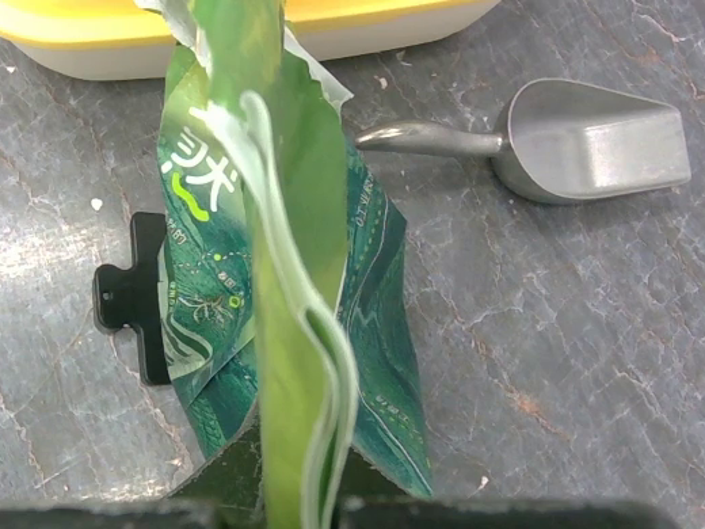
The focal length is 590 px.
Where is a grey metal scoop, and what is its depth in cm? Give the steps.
Position in the image: (579, 141)
Edge pixels: (523, 86), (523, 197)
Span in pixels = 197 - 86 = 111 px
Physical span ≈ 7.0 cm
Distance = focal length · physical span / span in pixels = 590 · 7.0 / 111 = 37.2 cm
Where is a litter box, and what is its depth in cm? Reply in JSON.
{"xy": [134, 27], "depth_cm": 27.9}
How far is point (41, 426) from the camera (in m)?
0.322
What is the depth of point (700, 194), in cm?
42.3
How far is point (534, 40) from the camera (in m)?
0.419
